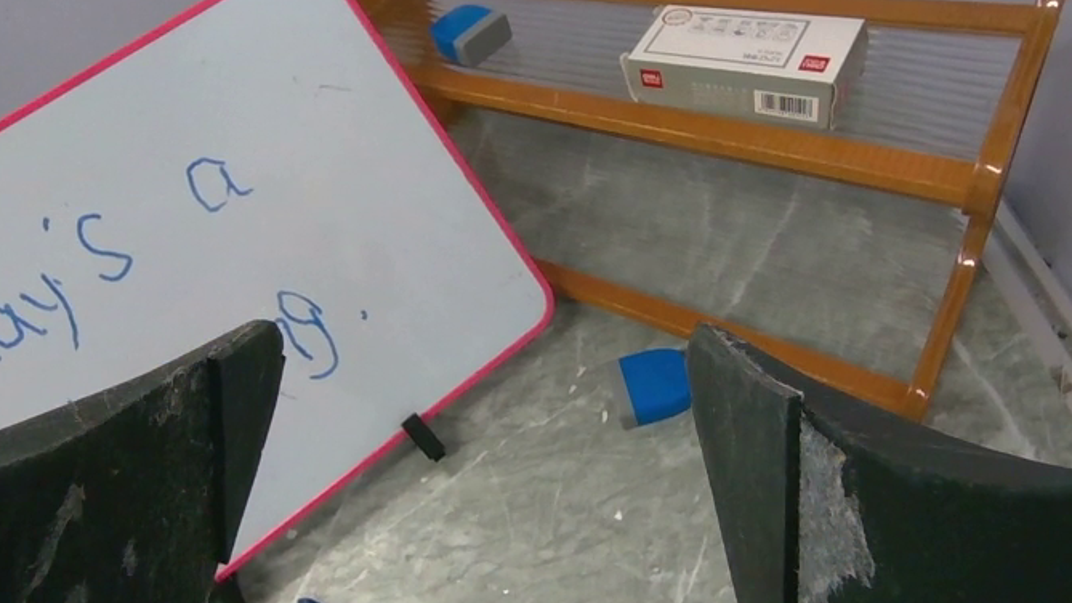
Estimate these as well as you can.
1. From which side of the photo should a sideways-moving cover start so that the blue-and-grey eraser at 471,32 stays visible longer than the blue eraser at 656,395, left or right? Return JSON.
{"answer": "right"}
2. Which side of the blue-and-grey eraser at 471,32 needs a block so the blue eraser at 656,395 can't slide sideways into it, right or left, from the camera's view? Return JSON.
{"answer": "right"}
